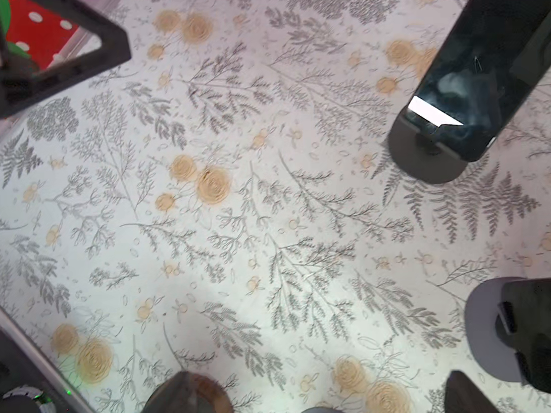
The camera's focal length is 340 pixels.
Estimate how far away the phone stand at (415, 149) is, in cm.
33.6
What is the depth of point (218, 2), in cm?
41.0
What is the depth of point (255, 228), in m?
0.35
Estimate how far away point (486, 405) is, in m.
0.08
